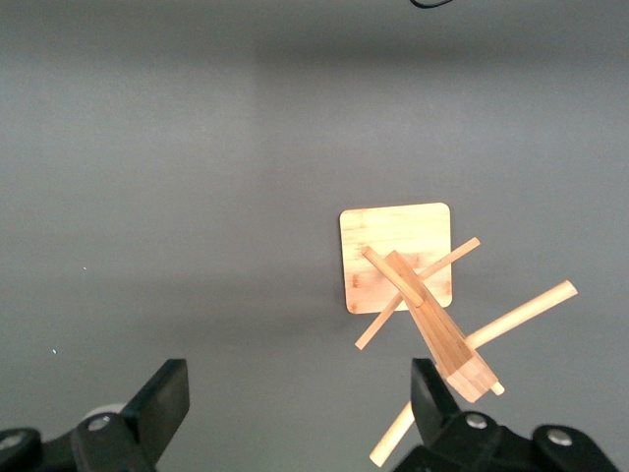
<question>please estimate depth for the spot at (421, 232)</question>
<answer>56.5 cm</answer>
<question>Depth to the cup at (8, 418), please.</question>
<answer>no cup in this image</answer>
